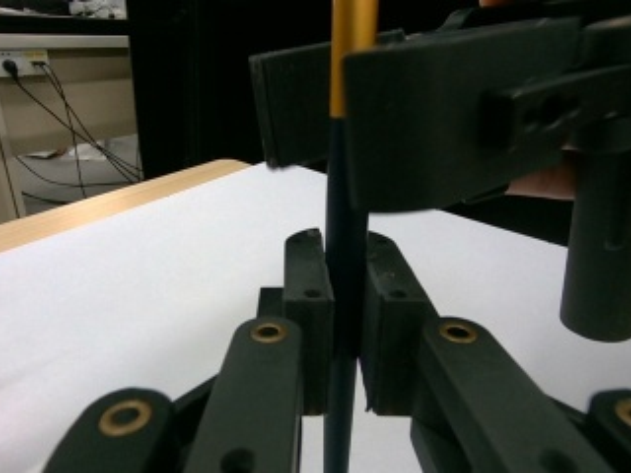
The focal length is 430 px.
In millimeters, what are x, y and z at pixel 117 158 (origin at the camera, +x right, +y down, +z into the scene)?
(-876, -344, 1845)

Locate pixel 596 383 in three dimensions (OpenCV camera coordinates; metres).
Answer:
(0.190, 0.100, 0.295)

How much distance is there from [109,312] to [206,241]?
0.125 meters

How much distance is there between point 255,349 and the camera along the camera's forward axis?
0.212 feet

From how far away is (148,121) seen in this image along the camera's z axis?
1.397 meters

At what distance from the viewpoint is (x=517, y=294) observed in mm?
385

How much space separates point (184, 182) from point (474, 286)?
1.285 feet

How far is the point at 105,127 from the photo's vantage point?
166.0cm

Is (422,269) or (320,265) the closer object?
(320,265)

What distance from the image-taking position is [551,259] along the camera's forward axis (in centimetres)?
45.3

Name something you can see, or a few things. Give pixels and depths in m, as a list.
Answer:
- brush [344, 196]: 0.089 m

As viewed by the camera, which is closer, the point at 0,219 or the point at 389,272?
the point at 389,272

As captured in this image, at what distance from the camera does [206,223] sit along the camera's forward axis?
0.438m

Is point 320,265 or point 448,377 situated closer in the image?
point 448,377

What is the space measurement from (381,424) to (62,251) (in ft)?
0.982

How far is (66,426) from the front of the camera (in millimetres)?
216

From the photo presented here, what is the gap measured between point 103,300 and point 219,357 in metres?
0.107

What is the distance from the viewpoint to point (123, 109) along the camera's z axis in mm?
1687
